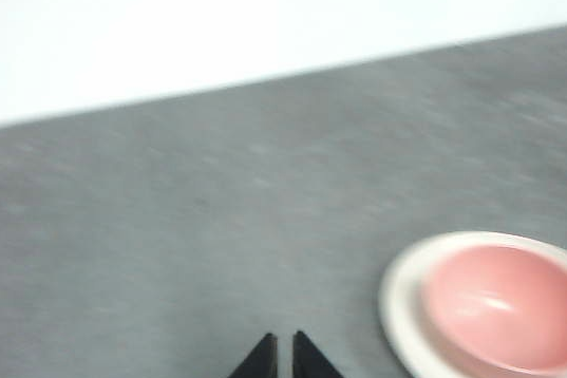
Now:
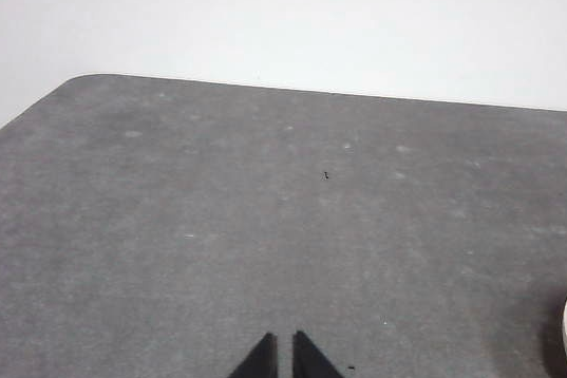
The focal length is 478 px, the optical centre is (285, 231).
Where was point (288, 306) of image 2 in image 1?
[195, 349]
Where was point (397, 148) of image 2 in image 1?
[255, 150]
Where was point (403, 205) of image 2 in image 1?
[268, 215]
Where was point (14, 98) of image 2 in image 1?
out of view
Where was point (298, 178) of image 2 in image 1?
[177, 214]
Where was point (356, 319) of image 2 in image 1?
[247, 342]
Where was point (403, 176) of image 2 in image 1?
[264, 183]
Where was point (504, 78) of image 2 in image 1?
[332, 44]
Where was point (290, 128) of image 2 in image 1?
[158, 154]
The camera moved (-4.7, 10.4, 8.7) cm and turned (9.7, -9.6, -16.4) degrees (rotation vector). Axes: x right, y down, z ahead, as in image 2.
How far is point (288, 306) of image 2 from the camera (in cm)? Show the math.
Match in image 1: (195, 349)
Lens distortion: small
Corrected for the turn = (195, 349) rotated by (-9.7, 9.6, 16.4) degrees = (231, 414)
Parallax in y = 414 - 306 = 108 px
Pixels from centre = 414 - 231 = 183 px
Depth = (focal length × move down - pixels from centre × move ahead) / parallax = (478 × 10.4 - 183 × 8.7) / 108 = (4971.2 - 1592.1) / 108 = 3379.1 / 108 = 31.3 cm
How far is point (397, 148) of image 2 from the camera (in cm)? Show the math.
Match in image 1: (255, 150)
Lens distortion: small
Corrected for the turn = (255, 150) rotated by (-9.7, 9.6, 16.4) degrees = (347, 237)
Parallax in y = 237 - 148 = 89 px
Pixels from centre = 237 - 231 = 6 px
Depth = (focal length × move down - pixels from centre × move ahead) / parallax = (478 × 10.4 - 6 × 8.7) / 89 = (4971.2 - 52.2) / 89 = 4919 / 89 = 55.3 cm
